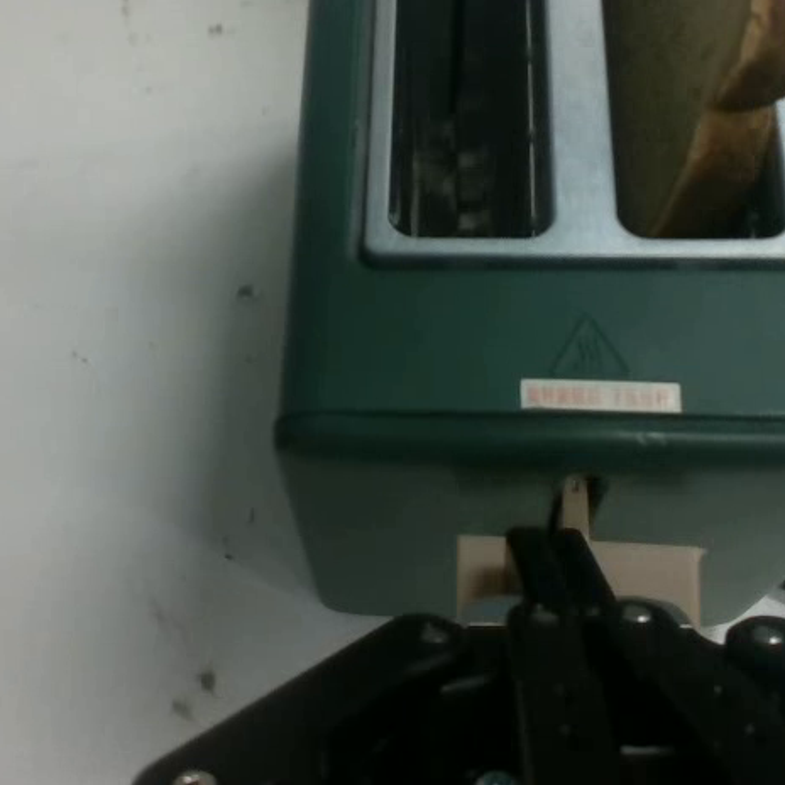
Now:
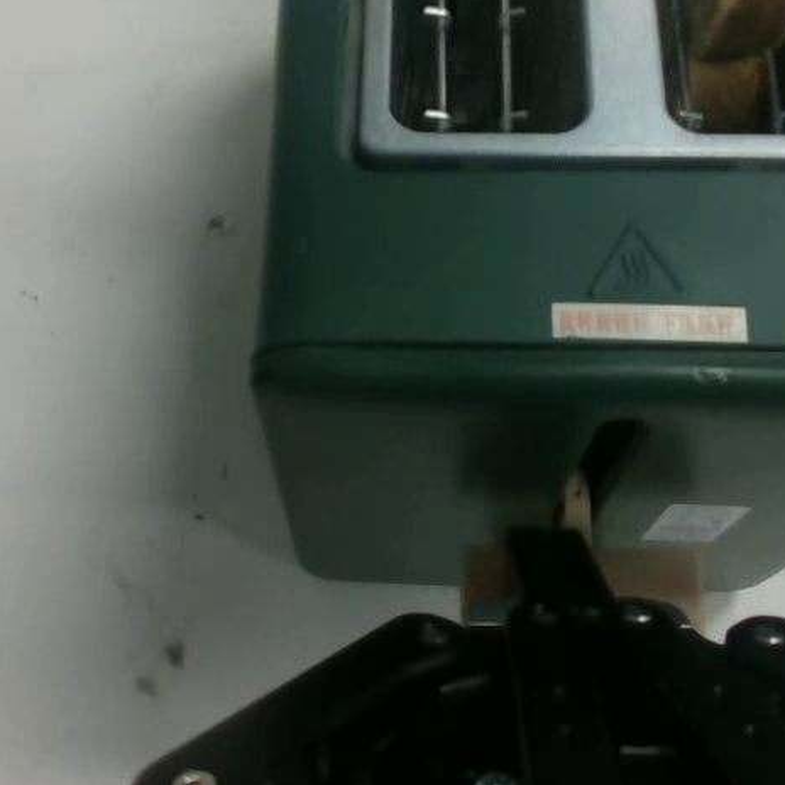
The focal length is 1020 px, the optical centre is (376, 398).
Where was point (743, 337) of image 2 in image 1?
[677, 408]
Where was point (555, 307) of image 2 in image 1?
[523, 382]
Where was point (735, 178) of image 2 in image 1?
[673, 275]
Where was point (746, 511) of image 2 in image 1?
[705, 552]
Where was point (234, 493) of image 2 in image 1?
[260, 536]
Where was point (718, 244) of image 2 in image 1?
[658, 331]
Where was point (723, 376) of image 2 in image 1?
[662, 439]
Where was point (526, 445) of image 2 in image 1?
[506, 496]
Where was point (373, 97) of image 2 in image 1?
[375, 208]
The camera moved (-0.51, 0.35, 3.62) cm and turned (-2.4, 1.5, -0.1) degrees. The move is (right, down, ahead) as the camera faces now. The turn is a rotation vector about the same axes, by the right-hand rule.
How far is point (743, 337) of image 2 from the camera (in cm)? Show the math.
Same point in image 1: (677, 408)
Lens distortion: small
Corrected for the turn = (677, 408) rotated by (2.4, -1.5, 0.1) degrees = (648, 366)
Parallax in x = 648 - 743 = -95 px
Pixels from centre = 648 - 376 = 272 px
Depth = (focal length · move right - pixels from centre · move ahead) / parallax = (1020 · (-0.51) - 272 · 3.62) / (-95) = (-520.2 - 984.64) / (-95) = -1504.84 / (-95) = 15.8 cm
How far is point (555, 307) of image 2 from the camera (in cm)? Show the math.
Same point in image 1: (523, 382)
Lens distortion: small
Corrected for the turn = (523, 382) rotated by (2.4, -1.5, 0.1) degrees = (496, 340)
Parallax in x = 496 - 555 = -59 px
Pixels from centre = 496 - 376 = 120 px
Depth = (focal length · move right - pixels from centre · move ahead) / parallax = (1020 · (-0.51) - 120 · 3.62) / (-59) = (-520.2 - 434.4) / (-59) = -954.6 / (-59) = 16.2 cm
